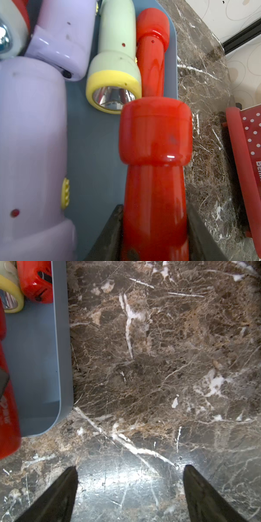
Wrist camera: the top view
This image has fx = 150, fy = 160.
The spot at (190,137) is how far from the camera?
Somewhere near 76 millimeters.
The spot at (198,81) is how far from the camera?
Somewhere near 286 millimeters.
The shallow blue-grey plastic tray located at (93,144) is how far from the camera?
Somewhere near 138 millimeters.
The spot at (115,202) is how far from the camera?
Somewhere near 137 millimeters.
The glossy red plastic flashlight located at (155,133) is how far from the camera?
Somewhere near 71 millimeters.
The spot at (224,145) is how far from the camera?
Somewhere near 293 millimeters.
